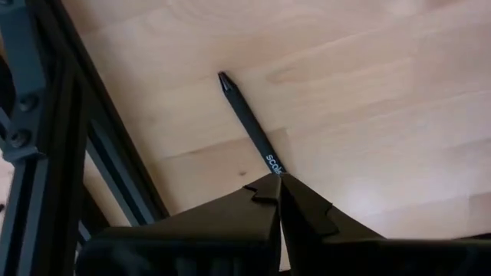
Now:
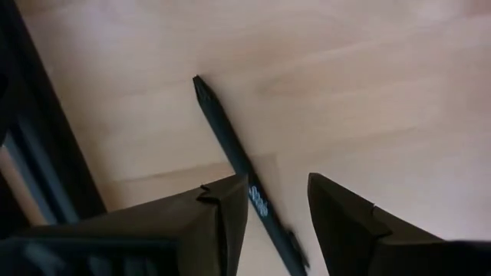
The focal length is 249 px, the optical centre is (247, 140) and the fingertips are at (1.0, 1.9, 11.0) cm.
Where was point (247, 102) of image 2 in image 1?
[261, 89]
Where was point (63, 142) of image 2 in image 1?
[119, 133]
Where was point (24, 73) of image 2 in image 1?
[87, 81]
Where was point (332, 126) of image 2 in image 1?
[328, 103]
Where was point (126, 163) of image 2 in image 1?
[167, 145]
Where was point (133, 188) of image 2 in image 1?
[174, 164]
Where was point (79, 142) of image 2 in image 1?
[129, 131]
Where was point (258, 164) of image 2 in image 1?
[272, 137]
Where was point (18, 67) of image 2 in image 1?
[84, 77]
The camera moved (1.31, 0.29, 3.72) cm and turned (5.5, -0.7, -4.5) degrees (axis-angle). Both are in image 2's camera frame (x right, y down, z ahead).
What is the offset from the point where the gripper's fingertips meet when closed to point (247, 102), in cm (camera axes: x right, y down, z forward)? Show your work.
Match in image 1: (261, 89)
Lens distortion: small
Without the rotation = (261, 89) rotated by (-5.5, 0.7, 4.5) degrees = (267, 115)
Parallax in x = 267 - 247 = 20 px
Pixels from centre = 267 - 247 = 20 px
Depth = (focal length * move right - pixels from centre * move ahead) / parallax = (249 * 1.31 - 20 * 3.72) / 20 = (326.19 - 74.4) / 20 = 251.79 / 20 = 12.6 cm
Right of the camera = (x - centre x) * depth / focal length = (247 - 247) * 12.6 / 249 = 0.0 cm
Down from the camera = (y - centre y) * depth / focal length = (102 - 140) * 12.6 / 249 = -1.9 cm
Offset = (right, down, depth) - fingertips = (0.0, -1.9, 12.6) - (1.0, 1.9, 11.0) = (-1.0, -3.8, 1.6) cm
Between the fingers? no
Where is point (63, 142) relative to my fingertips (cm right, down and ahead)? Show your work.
Match in image 1: (119, 133)
Lens distortion: small
Without the rotation = (119, 133) rotated by (-5.5, 0.7, 4.5) degrees = (123, 147)
Parallax in x = 123 - 63 = 60 px
Pixels from centre = 123 - 247 = -124 px
Depth = (focal length * move right - pixels from centre * move ahead) / parallax = (249 * 1.31 - (-124) * 3.72) / 60 = (326.19 - (-461.28)) / 60 = 787.47 / 60 = 13.1 cm
Right of the camera = (x - centre x) * depth / focal length = (63 - 247) * 13.1 / 249 = -9.7 cm
Down from the camera = (y - centre y) * depth / focal length = (142 - 140) * 13.1 / 249 = 0.1 cm
Offset = (right, down, depth) - fingertips = (-9.7, 0.1, 13.1) - (1.0, 1.9, 11.0) = (-10.7, -1.8, 2.1) cm
Between the fingers? no
